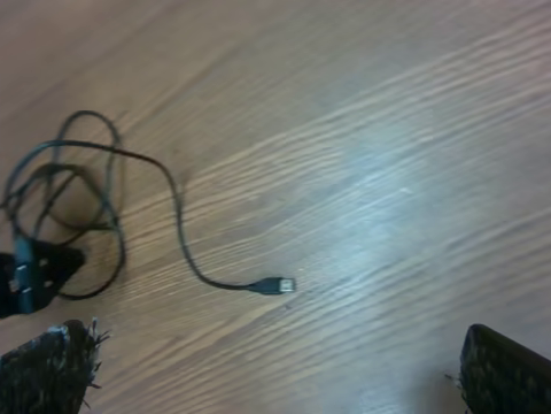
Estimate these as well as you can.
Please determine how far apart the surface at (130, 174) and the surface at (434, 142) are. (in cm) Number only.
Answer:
34.8
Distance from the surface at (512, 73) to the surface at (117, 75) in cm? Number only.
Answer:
44.5
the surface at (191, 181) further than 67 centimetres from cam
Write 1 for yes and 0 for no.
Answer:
0
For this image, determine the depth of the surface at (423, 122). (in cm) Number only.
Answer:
34.6
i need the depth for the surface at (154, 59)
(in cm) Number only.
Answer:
46.1
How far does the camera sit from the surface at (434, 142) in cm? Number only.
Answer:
34.1
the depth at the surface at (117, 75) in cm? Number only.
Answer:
48.0
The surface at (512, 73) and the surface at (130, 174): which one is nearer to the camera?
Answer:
surface at (512, 73)
